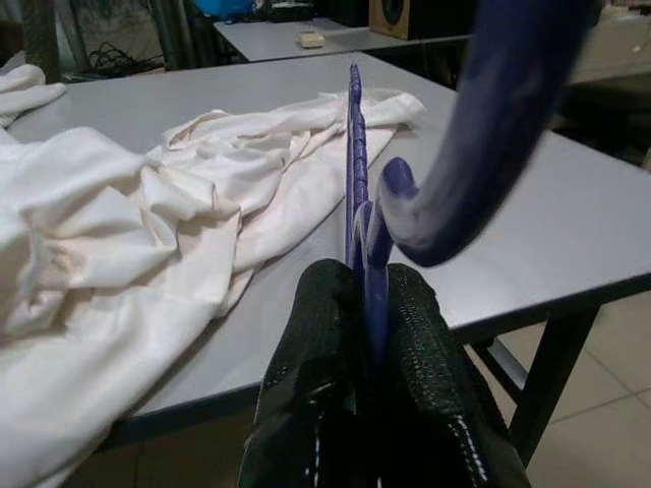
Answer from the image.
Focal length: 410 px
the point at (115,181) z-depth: 19.8 cm
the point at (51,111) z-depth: 55.3 cm
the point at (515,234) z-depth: 26.8 cm
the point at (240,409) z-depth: 17.8 cm
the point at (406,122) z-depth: 42.2 cm
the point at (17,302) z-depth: 15.5 cm
